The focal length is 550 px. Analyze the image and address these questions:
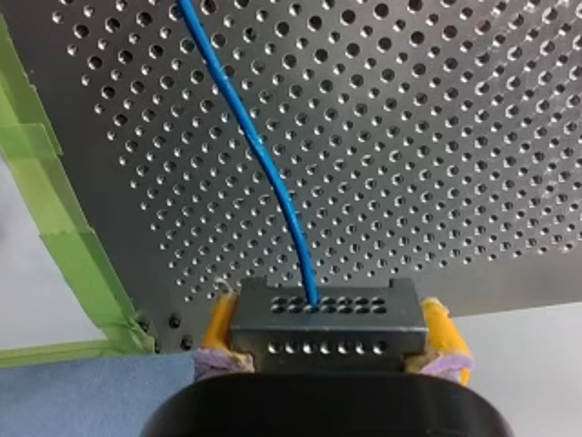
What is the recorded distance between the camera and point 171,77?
348mm

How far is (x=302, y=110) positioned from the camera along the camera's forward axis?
0.358 meters

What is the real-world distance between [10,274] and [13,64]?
0.605ft

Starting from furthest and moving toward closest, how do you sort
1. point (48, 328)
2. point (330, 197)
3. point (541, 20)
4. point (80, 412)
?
point (80, 412), point (48, 328), point (330, 197), point (541, 20)

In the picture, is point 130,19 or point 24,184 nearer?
point 130,19

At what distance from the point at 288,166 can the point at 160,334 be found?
0.210 metres

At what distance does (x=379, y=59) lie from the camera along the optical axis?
13.19 inches

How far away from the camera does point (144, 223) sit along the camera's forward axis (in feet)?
1.372

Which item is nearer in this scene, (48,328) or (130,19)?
(130,19)

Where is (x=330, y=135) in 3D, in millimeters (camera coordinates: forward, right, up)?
(368, 26, 56)

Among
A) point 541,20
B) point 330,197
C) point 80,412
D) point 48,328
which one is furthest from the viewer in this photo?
point 80,412

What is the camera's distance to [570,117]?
35.3 centimetres

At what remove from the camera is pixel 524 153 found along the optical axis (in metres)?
0.370

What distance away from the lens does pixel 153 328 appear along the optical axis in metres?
0.489

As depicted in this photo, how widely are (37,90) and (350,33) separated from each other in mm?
198

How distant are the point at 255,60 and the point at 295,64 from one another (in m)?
0.024

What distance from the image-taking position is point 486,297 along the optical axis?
17.86 inches

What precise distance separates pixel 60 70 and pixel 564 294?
16.27 inches

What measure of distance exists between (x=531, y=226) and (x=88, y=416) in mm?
519

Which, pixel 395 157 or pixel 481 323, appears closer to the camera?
pixel 395 157

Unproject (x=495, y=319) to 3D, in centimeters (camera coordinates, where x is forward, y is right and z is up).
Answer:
(53.9, 20.6, -10.2)

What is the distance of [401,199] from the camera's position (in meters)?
0.401

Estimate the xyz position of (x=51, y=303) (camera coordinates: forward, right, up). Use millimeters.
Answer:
(473, -201, -71)
